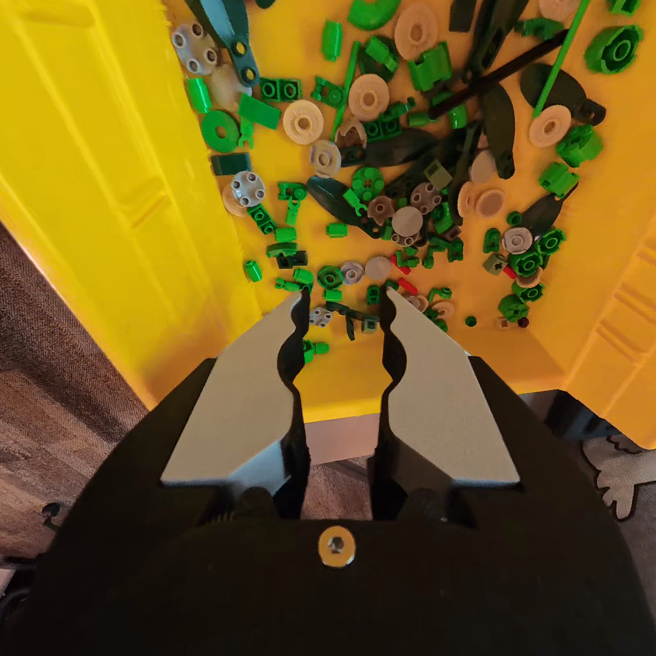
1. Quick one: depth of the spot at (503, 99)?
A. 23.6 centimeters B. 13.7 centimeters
B. 13.7 centimeters
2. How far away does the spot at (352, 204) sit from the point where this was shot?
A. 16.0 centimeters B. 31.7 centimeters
A. 16.0 centimeters
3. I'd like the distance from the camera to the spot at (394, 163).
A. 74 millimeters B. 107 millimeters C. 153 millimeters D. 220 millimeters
C. 153 millimeters
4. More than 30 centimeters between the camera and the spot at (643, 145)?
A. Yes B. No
B. No
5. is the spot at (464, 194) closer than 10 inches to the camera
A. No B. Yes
B. Yes
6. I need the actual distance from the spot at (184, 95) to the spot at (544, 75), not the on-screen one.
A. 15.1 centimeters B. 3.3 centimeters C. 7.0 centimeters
A. 15.1 centimeters
